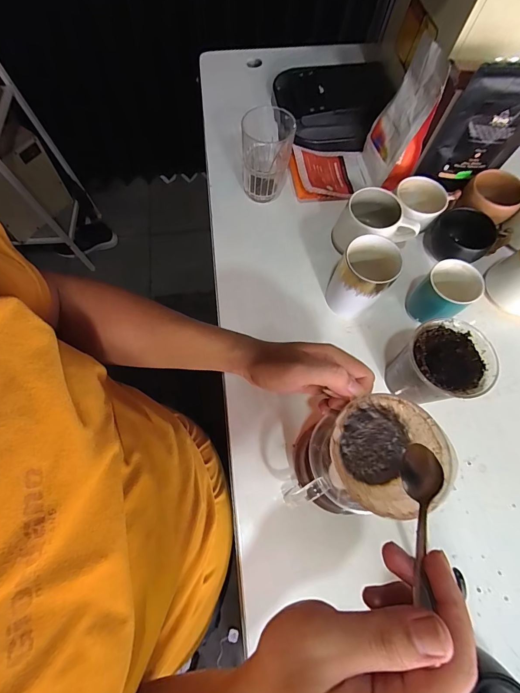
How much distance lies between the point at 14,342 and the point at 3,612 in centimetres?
13.2

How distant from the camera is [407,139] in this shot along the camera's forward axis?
1.701 feet

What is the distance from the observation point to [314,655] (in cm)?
17.1

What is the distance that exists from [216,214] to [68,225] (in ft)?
3.972

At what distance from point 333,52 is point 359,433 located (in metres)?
0.877

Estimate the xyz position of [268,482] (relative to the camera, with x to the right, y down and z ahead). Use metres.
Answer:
(0.008, 0.166, 0.422)

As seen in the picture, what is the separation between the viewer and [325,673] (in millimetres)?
166

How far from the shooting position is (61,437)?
191 mm

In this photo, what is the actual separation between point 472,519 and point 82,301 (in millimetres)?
501

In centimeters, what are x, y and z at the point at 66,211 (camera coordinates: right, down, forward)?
(-85.3, -59.5, 138.6)

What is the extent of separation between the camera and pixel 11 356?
184 millimetres

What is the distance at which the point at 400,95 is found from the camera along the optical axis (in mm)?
508

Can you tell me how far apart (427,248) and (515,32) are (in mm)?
303

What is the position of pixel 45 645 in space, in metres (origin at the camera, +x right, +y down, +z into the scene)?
(-0.108, 0.149, 0.166)

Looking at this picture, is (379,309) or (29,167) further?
(29,167)

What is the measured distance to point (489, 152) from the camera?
52.5cm

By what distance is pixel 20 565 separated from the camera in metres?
0.156

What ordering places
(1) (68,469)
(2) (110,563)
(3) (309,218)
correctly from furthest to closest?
(3) (309,218) > (2) (110,563) > (1) (68,469)

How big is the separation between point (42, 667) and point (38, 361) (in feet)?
0.502

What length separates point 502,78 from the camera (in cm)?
42.9

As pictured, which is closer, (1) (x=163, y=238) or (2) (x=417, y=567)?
(2) (x=417, y=567)

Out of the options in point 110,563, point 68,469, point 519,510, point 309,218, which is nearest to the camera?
point 68,469

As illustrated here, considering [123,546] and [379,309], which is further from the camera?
[379,309]
